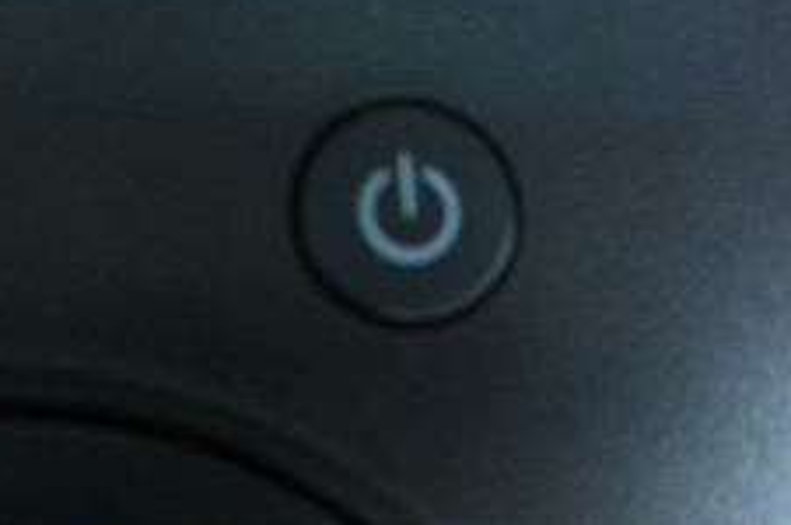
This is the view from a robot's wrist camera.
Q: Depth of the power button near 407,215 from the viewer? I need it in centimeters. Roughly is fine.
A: 6 cm
